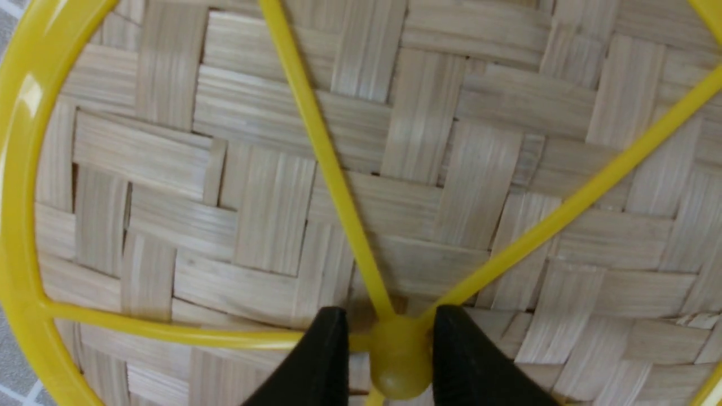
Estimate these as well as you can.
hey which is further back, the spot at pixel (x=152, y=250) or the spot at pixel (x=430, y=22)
spot at pixel (x=152, y=250)
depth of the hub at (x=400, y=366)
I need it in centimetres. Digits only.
11.3
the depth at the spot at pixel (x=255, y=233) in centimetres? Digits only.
11.9
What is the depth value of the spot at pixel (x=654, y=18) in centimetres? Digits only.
10.5
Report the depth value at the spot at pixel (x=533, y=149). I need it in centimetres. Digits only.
11.2
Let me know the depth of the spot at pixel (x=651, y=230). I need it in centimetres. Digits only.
12.0
